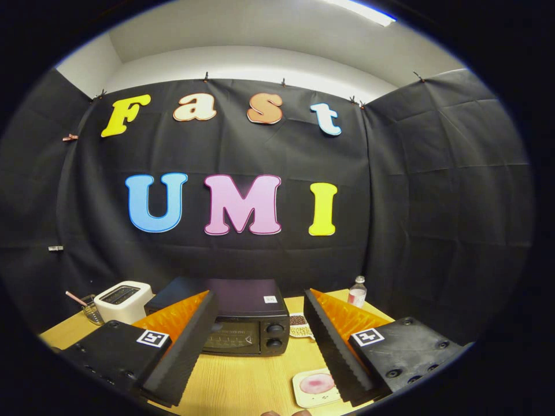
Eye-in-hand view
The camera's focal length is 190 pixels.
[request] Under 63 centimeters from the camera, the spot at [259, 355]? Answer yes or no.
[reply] Yes.
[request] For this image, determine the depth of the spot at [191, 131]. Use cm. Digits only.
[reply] 82.3
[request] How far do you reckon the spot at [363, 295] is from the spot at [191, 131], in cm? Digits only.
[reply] 110.6
